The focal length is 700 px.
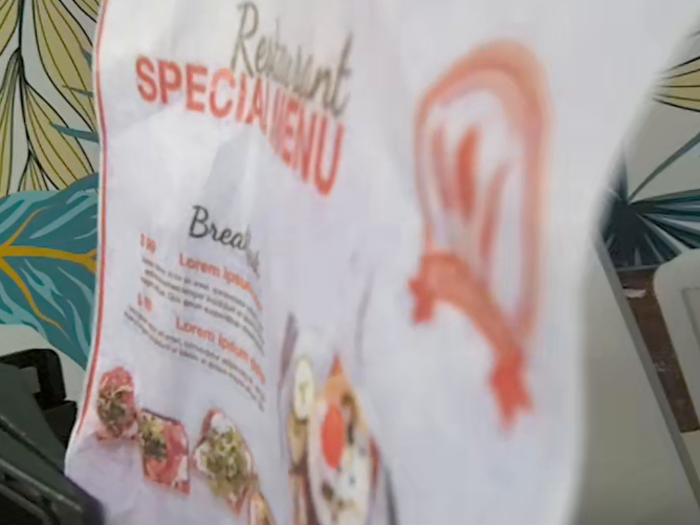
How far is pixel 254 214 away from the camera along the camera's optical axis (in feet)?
0.377

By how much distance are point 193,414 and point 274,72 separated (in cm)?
6.9

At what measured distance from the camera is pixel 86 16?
81.5 cm

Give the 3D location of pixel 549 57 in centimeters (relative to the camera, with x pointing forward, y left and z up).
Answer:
(5.7, -1.4, 1.4)

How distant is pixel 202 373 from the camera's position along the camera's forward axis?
137 millimetres

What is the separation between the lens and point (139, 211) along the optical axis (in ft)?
0.460

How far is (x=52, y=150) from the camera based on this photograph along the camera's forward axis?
781 mm

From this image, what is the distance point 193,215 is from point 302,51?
0.149 feet

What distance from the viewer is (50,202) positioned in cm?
77.4

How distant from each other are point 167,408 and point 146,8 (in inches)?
2.94

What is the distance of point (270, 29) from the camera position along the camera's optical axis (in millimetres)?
104

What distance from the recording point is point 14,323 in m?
0.742

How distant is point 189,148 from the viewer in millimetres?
127

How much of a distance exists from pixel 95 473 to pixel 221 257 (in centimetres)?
7.2

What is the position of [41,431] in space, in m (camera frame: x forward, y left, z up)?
(0.186, 0.088, -0.044)

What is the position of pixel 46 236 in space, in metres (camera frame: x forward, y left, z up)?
(0.769, 0.351, 0.028)
